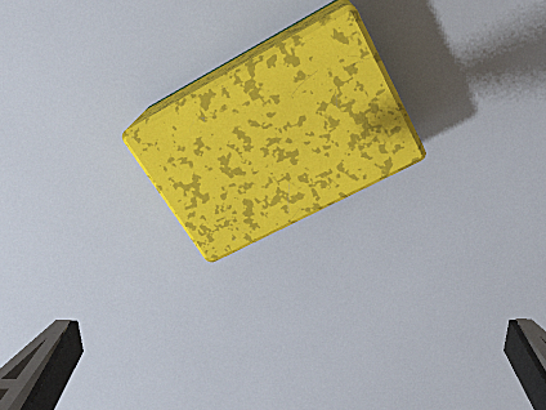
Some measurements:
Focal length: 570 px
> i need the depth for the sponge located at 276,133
Its depth is about 20.8 centimeters.
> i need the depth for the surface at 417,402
Its depth is about 30.7 centimeters.
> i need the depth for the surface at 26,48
Its depth is about 23.8 centimeters.
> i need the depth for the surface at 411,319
Its depth is about 28.5 centimeters.
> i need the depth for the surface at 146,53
Its depth is about 23.7 centimeters.
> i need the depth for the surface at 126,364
Its depth is about 30.5 centimeters.
